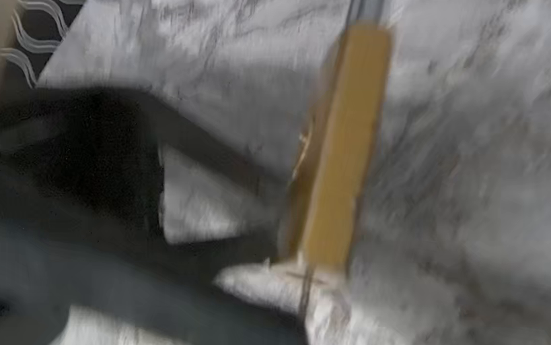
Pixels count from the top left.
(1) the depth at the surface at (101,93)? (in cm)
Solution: Around 14.0cm.
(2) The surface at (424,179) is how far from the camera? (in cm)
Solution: The surface at (424,179) sits about 18.7cm away.
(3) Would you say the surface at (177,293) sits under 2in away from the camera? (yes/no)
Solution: No
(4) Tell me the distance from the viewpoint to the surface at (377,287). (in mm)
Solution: 181mm or so.
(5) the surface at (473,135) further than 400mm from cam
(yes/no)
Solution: No
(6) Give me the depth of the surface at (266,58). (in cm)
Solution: Depth: 29.4cm.
